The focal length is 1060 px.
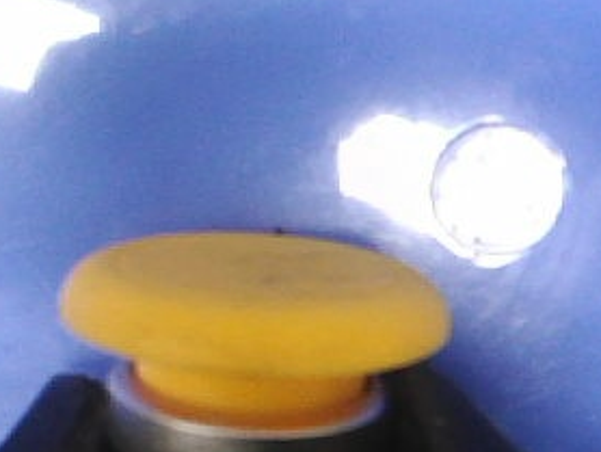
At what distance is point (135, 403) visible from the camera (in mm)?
103

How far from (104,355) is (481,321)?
0.044m

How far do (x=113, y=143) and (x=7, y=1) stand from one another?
2.0 centimetres

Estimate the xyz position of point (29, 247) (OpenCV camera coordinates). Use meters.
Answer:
(-0.031, 0.002, 0.120)

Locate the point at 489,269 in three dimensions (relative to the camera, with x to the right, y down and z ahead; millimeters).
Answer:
(22, 5, 124)

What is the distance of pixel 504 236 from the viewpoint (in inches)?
4.86

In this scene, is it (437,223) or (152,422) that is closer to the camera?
(152,422)

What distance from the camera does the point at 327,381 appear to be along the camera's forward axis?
0.108 meters

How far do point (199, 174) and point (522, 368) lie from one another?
4.4 cm

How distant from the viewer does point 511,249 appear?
4.87 inches

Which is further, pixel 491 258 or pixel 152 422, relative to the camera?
pixel 491 258

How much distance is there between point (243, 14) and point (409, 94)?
0.069 feet

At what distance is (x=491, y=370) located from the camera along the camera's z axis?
125 mm

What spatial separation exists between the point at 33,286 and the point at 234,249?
24 millimetres

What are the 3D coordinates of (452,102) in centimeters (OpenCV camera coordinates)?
(1.7, -1.4, 12.1)

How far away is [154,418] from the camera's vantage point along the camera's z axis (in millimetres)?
101

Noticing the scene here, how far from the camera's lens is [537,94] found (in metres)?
0.122

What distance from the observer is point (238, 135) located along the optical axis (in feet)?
0.394

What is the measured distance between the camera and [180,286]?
4.23 inches
